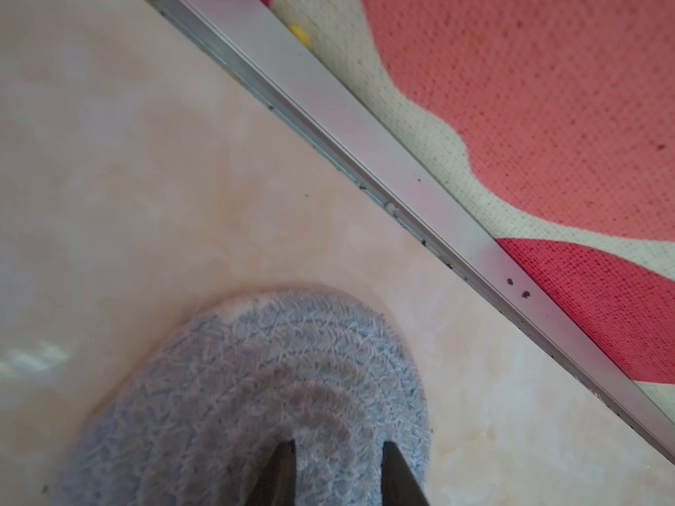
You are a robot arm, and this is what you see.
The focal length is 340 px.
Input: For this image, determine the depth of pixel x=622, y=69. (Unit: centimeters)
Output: 9.6 cm.
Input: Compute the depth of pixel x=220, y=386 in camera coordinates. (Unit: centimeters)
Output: 9.3 cm.
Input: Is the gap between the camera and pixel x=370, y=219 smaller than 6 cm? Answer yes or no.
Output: No.
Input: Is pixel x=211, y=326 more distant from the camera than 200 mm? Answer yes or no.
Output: No.
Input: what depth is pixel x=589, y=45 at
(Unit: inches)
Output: 3.8 in.
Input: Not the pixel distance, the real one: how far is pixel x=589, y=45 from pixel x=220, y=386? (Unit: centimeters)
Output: 13.4 cm.
